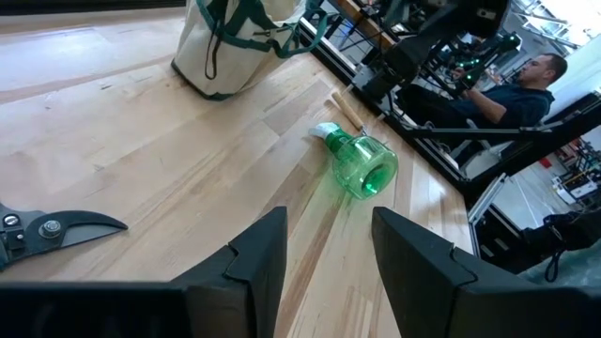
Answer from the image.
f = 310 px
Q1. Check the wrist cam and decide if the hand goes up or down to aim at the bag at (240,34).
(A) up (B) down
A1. (A)

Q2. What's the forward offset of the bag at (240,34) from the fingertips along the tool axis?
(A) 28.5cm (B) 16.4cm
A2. (A)

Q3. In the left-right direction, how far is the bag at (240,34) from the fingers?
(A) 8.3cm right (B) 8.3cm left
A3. (B)

